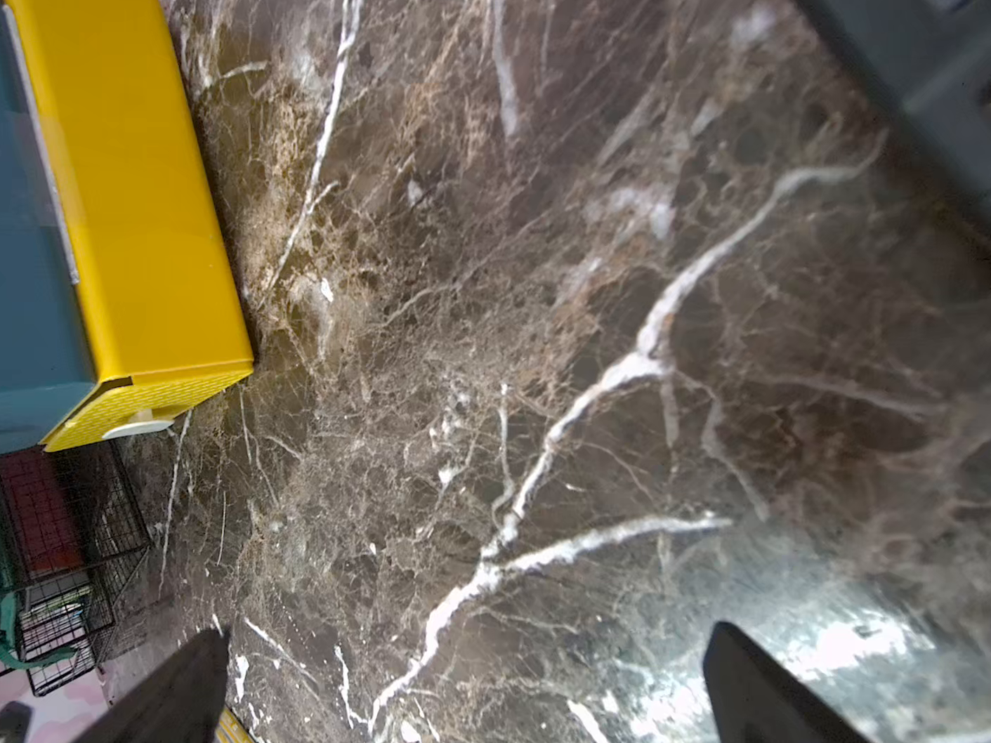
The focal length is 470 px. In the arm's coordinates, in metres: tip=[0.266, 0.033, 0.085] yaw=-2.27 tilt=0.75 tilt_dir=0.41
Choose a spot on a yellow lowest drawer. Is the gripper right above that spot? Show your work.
Yellow lowest drawer: at (159, 303)
Where the gripper would land: (610, 525)
Error right in the picture ≈ -0.219 m
Error up in the picture ≈ 0.068 m
Picture right, in the arm's axes = (cos(yaw), sin(yaw)) = (cos(-2.27), sin(-2.27)) = (-0.644, -0.765)
Picture up, in the arm's axes = (-sin(yaw), cos(yaw)) = (0.765, -0.644)
Move = error right × picture right + error up × picture up = -0.219 × (-0.644, -0.765) + 0.068 × (0.765, -0.644) = (0.193, 0.124) m
New position = tip + move = (0.266, 0.033) + (0.193, 0.124) = (0.459, 0.157) m
Length of the move = √(0.193² + 0.124²) = 0.229 m
Lined up (within 0.02 m)? 0.229 ≥ 0.02, so no
